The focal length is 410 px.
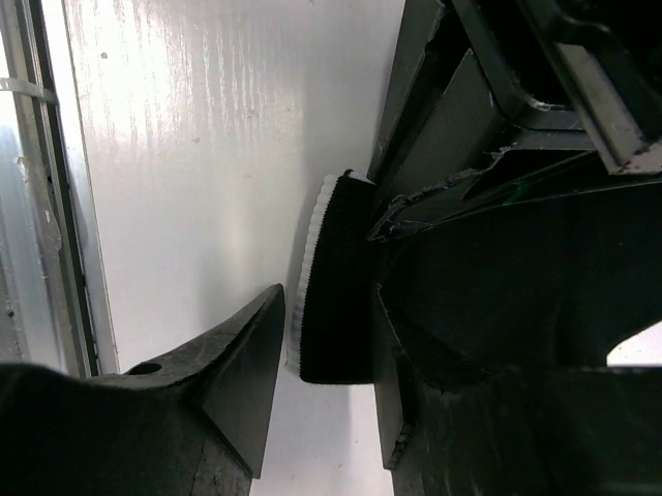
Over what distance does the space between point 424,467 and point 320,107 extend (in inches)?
4.72

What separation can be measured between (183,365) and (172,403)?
0.025 m

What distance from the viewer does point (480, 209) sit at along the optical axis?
129mm

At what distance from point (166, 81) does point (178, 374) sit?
4.02 inches

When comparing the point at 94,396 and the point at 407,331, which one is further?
the point at 407,331

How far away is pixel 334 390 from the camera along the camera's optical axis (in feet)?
0.556

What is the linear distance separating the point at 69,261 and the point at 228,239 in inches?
2.07

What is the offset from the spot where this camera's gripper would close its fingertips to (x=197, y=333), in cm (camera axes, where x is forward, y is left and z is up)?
(0.2, 4.8, -1.4)

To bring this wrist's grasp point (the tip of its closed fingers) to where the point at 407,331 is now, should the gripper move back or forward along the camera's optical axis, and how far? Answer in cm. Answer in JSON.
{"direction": "back", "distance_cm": 4.9}

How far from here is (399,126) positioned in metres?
0.112

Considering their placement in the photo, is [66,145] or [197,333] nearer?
[66,145]

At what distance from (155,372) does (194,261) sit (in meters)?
0.078

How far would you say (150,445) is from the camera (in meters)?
0.055

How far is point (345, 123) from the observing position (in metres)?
0.149

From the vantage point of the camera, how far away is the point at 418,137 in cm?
10.2

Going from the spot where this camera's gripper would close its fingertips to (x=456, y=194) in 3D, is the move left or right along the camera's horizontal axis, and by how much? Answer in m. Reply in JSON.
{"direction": "right", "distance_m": 0.038}

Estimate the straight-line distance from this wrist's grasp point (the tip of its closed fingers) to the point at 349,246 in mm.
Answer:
20

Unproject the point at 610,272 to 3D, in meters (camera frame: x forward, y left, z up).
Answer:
(0.185, -0.125, -0.012)

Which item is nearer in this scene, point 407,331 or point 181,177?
point 407,331

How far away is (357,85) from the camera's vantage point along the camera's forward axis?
147 millimetres

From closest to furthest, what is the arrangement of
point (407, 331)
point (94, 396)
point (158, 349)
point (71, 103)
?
point (94, 396) → point (407, 331) → point (71, 103) → point (158, 349)

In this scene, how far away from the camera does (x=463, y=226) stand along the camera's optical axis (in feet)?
0.535

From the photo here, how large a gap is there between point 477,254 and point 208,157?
0.364 feet

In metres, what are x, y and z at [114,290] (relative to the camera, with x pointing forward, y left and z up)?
(0.141, 0.079, -0.016)

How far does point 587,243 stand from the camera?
0.179 metres

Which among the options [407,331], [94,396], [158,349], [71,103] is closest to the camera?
[94,396]

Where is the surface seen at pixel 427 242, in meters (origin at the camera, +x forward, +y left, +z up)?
(0.160, -0.035, 0.001)
